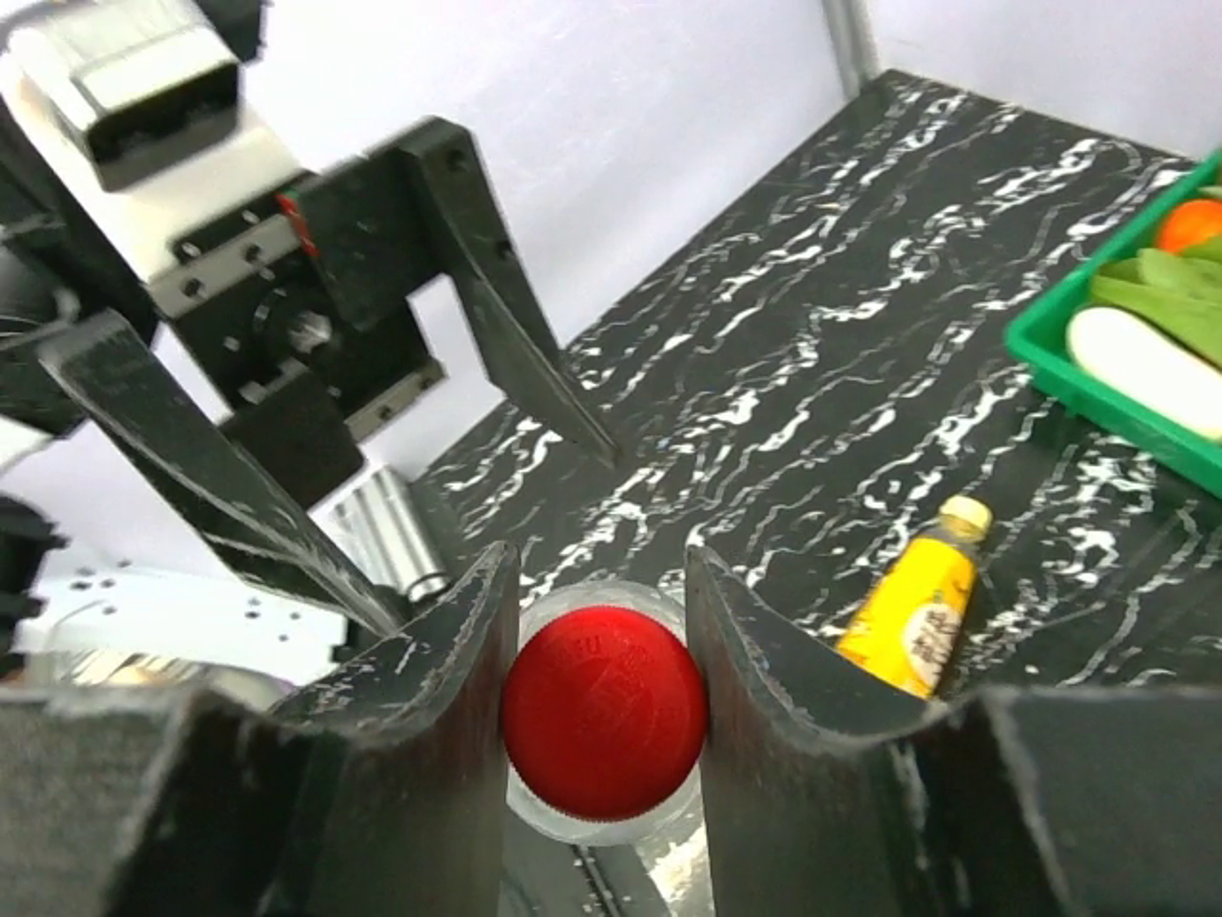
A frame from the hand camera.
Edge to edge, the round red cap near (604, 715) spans 0.030 m.
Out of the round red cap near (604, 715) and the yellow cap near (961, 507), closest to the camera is the round red cap.
